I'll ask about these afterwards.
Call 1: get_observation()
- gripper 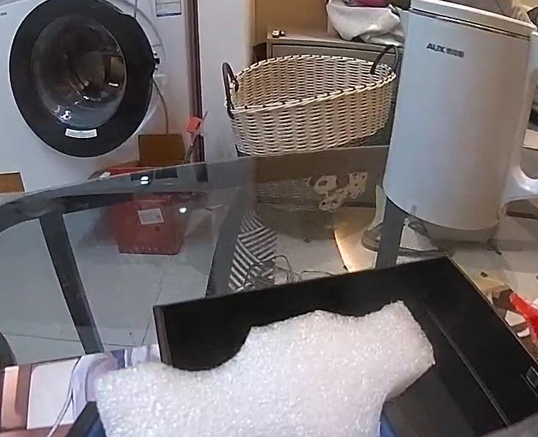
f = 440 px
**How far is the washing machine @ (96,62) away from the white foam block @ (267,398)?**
1399 millimetres

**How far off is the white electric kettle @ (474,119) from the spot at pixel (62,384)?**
407 millimetres

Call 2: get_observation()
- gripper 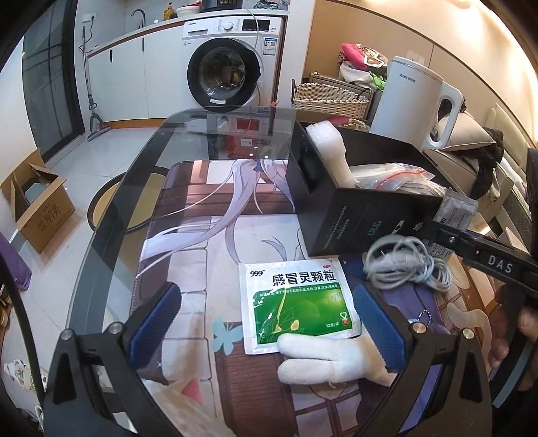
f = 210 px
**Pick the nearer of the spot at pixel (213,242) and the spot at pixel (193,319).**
The spot at pixel (193,319)

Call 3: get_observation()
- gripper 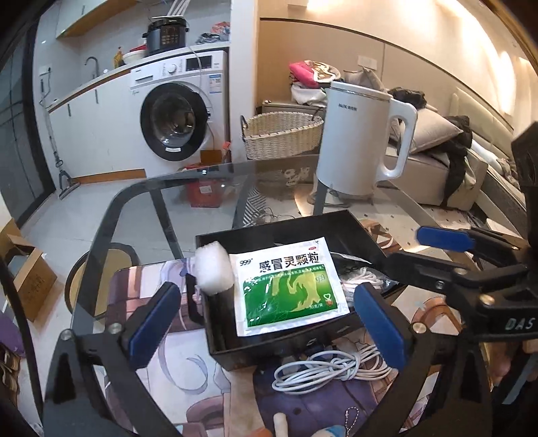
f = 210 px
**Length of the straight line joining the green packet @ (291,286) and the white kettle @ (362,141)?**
319 millimetres

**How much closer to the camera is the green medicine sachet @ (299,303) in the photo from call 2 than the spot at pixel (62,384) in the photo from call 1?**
108 millimetres

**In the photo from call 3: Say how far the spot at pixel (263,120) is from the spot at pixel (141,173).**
996 millimetres

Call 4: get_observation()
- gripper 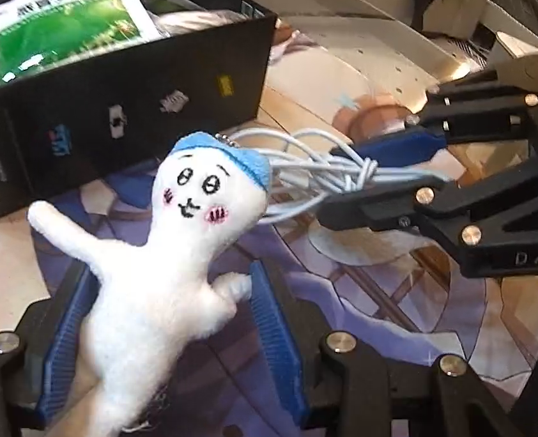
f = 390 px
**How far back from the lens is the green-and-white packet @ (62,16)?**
148 millimetres

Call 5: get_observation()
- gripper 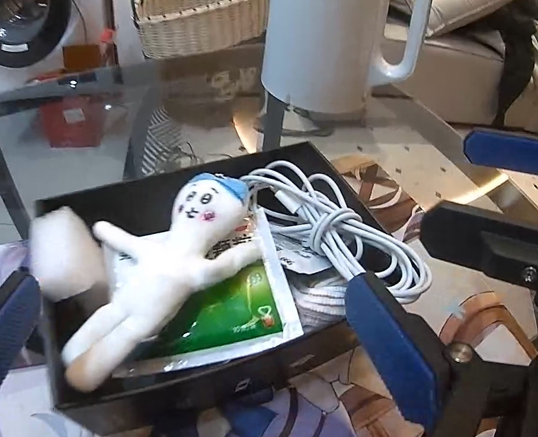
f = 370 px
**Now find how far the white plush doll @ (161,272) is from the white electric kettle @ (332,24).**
323 millimetres

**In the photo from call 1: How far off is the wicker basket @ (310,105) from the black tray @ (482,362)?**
789 millimetres

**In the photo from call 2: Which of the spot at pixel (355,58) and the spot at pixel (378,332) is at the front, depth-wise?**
The spot at pixel (378,332)

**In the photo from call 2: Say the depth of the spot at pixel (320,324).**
127 millimetres

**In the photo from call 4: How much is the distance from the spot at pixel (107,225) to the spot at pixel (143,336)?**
102 millimetres

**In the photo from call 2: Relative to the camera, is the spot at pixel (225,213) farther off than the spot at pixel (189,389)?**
Yes

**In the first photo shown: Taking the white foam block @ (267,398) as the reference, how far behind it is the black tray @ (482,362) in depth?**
120 millimetres

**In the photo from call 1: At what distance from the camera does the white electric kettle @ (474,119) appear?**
377 millimetres

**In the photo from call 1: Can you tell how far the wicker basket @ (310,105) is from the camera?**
936 millimetres

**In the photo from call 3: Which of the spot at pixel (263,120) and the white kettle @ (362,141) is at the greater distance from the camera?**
The spot at pixel (263,120)

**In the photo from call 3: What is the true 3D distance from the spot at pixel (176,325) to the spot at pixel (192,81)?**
1144 millimetres

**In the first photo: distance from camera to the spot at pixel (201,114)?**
1244 millimetres

